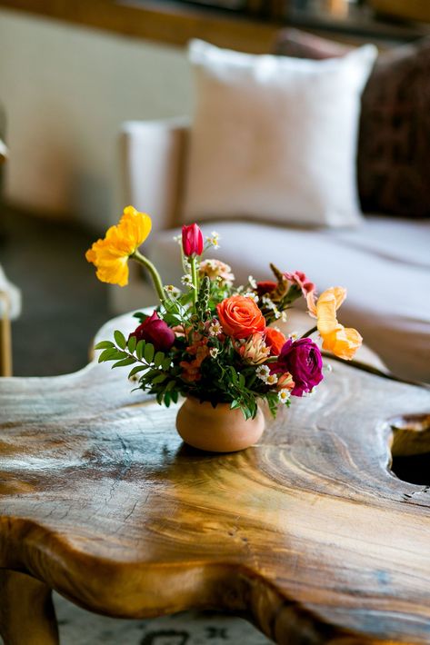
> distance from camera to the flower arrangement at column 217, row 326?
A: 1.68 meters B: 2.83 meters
A: 1.68 meters
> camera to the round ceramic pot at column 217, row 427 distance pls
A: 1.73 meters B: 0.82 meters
A: 1.73 meters
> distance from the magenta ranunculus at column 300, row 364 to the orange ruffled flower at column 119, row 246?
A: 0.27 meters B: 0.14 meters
A: 0.27 meters
